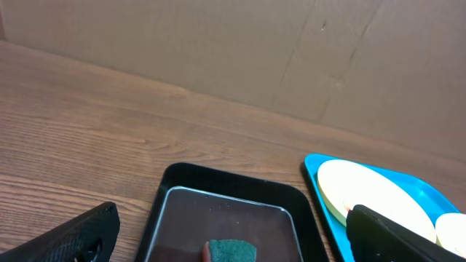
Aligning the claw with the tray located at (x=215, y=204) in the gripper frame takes 2.3 cm left and 15.0 cm down.
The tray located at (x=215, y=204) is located 22.4 cm from the end effector's fingertips.
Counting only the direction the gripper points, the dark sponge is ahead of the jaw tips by 8.6 cm.
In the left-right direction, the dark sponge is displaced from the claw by 0.3 cm left.
